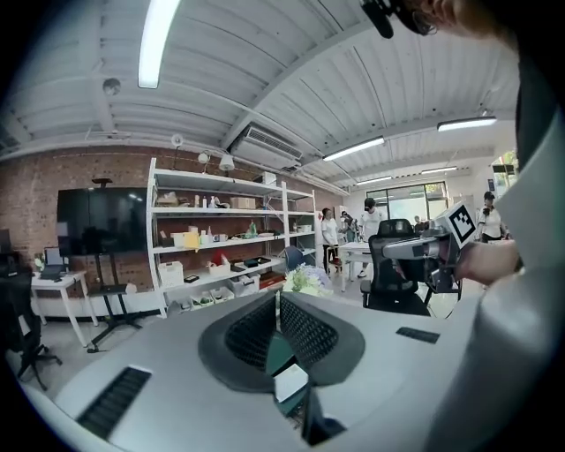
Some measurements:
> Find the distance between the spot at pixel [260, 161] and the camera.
About 261.2 cm.
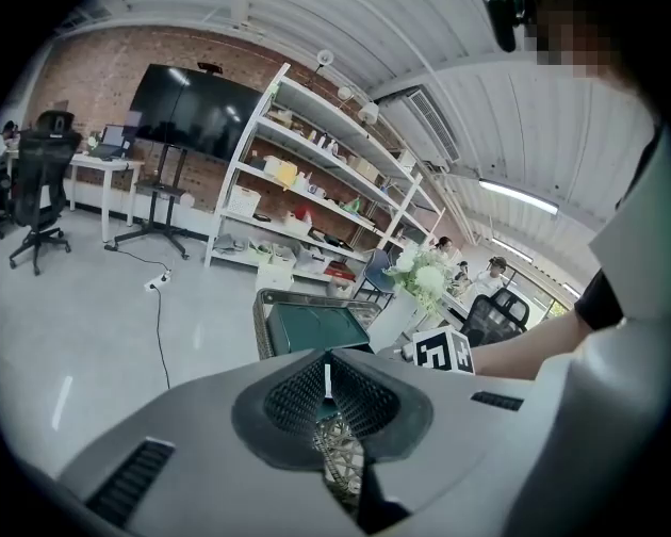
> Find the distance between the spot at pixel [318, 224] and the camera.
About 229.1 cm.
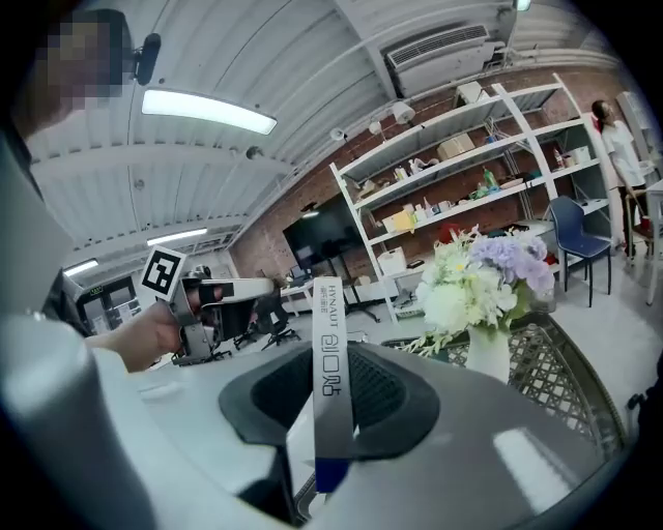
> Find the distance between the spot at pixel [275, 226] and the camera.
About 316.9 cm.
